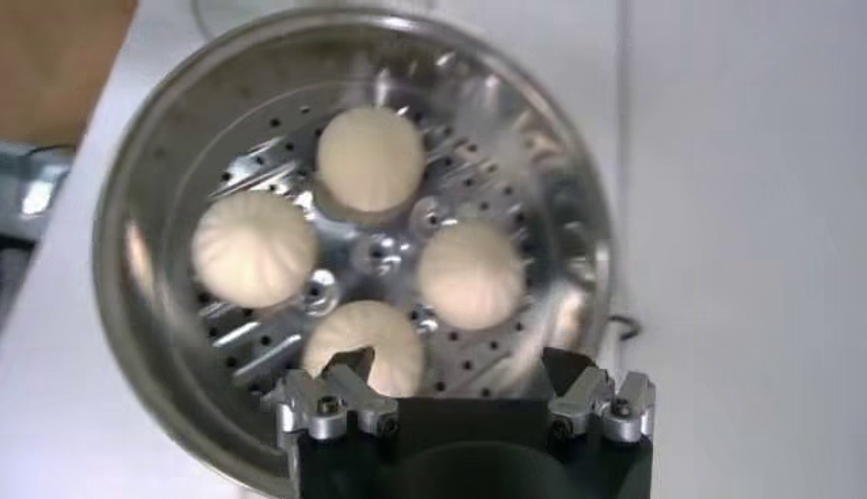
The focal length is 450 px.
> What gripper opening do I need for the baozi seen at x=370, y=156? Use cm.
roughly 7.5 cm
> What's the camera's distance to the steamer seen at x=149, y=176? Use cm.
roughly 26.2 cm
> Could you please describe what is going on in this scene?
Four pale, round buns sit in a shiny, round metal steamer with a perforated base, resting on a white surface. A two-fingered gripper reaches in from the bottom of the view, with one finger over the nearest bun.
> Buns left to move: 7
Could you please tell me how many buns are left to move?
7 buns
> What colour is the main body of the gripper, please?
Black
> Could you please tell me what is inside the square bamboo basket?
The container holding the buns is actually round and made of metal, not square bamboo.
